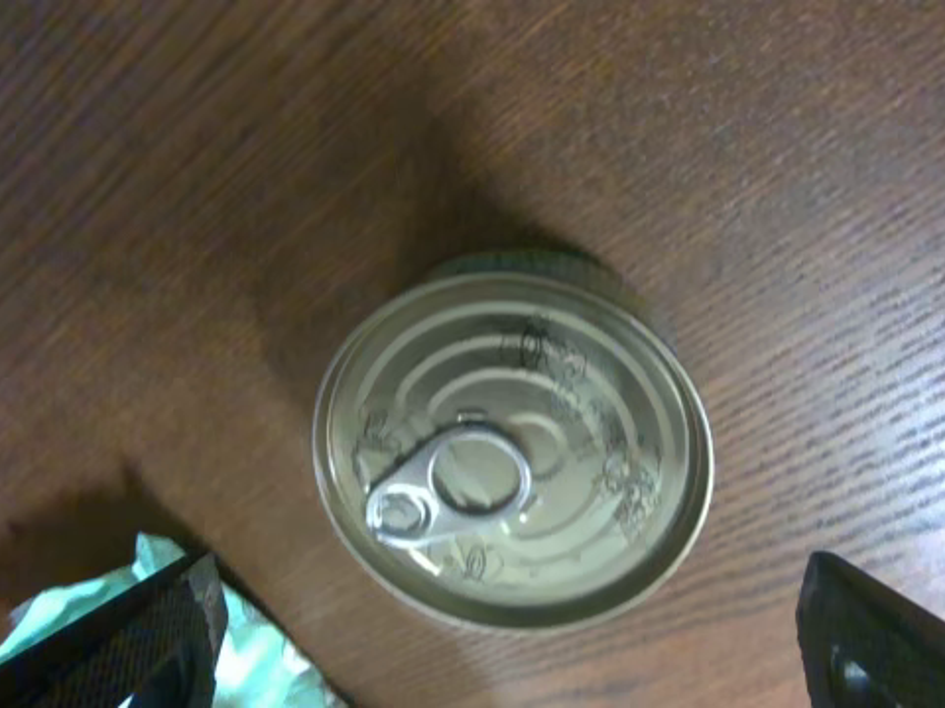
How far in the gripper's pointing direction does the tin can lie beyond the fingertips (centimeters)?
Around 3.1 centimetres.

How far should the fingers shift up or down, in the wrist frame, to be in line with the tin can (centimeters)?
Up 0.7 centimetres.

